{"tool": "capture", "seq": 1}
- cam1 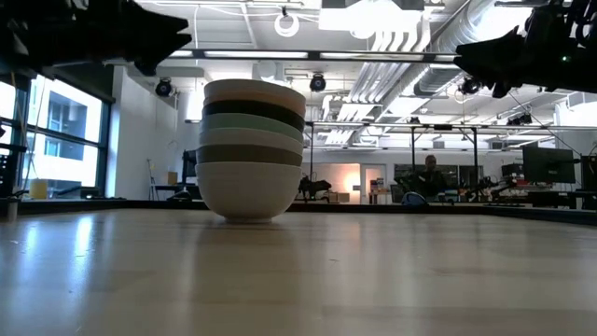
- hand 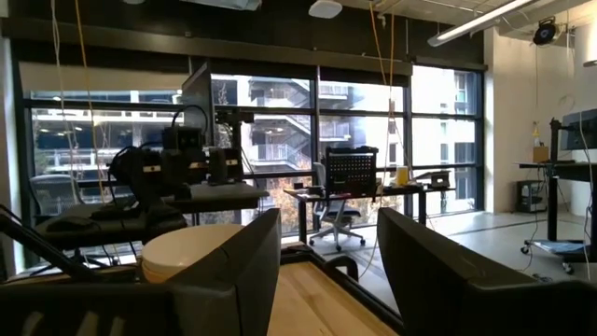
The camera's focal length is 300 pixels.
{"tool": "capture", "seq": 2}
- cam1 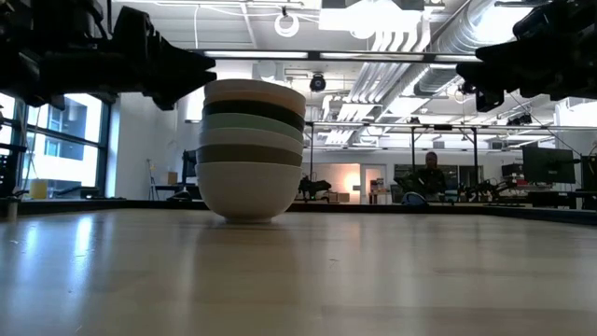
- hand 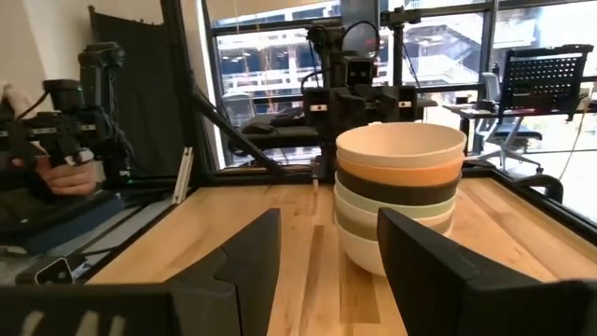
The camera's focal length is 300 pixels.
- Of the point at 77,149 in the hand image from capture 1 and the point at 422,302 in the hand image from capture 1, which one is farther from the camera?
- The point at 77,149 in the hand image from capture 1 is further.
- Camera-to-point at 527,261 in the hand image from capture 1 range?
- It's roughly 3.25 m from the lens.
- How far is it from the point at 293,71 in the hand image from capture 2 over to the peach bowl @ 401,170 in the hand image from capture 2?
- That's roughly 3.46 m.
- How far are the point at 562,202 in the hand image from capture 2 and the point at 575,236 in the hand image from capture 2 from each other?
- About 0.17 m, straight-line.
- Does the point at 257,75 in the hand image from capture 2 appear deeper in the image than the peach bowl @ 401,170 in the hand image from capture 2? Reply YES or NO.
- YES
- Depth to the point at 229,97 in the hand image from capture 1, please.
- It's about 4.02 m away.
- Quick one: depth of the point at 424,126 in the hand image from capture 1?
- It's 5.03 m away.
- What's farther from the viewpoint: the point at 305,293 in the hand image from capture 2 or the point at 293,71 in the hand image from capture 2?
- The point at 293,71 in the hand image from capture 2 sits farther back.
